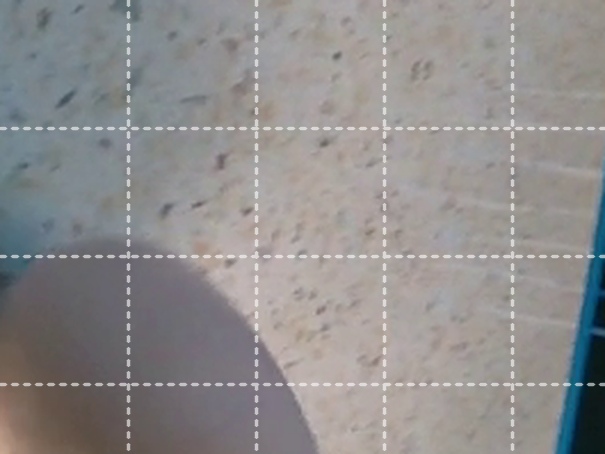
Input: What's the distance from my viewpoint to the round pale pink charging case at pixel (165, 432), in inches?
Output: About 3.6 inches.
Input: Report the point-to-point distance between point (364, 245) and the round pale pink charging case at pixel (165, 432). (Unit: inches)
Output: Estimated: 4.1 inches.
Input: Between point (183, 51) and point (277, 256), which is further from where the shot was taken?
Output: I'd go with point (277, 256).
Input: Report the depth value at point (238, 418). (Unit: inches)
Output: Depth: 3.7 inches.
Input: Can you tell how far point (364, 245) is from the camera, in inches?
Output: It's 7.5 inches away.
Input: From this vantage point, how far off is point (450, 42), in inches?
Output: Somewhere near 8.4 inches.
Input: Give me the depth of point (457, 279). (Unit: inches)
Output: The depth is 9.6 inches.
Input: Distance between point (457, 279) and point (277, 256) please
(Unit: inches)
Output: Roughly 3.7 inches in a straight line.
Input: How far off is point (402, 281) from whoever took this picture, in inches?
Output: Maybe 8.3 inches.
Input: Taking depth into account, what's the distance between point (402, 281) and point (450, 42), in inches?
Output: 2.2 inches
